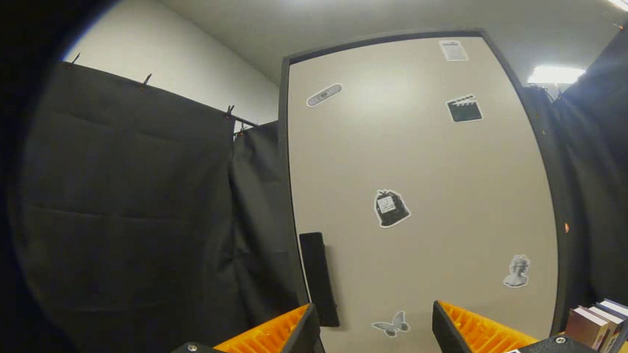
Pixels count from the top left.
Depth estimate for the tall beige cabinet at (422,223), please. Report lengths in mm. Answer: About 254 mm
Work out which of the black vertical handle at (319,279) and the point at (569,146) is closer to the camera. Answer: The black vertical handle at (319,279)
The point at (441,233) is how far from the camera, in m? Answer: About 0.241 m
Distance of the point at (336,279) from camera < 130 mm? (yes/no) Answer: No
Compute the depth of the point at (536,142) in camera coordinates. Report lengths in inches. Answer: About 8.3 in
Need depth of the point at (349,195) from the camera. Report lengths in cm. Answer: About 30.0 cm
